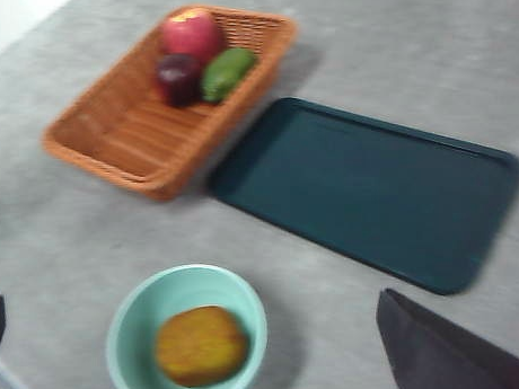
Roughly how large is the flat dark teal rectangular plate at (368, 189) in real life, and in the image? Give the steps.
True size ≈ 26.3 cm
Edges: (248, 130), (496, 233)
Size in the image = √((496 − 248)² + (233 − 130)²) = 269 px
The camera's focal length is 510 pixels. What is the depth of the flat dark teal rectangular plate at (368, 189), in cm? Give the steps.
Depth = focal length × true size ÷ size in the image = 510 × 26.3 ÷ 269 = 49.9 cm
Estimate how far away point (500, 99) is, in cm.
52.1
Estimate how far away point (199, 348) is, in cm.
38.7
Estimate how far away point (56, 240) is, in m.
0.553
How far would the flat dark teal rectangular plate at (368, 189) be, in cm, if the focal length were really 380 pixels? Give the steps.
Depth = focal length × true size ÷ size in the image = 380 × 26.3 ÷ 269 = 37.2 cm
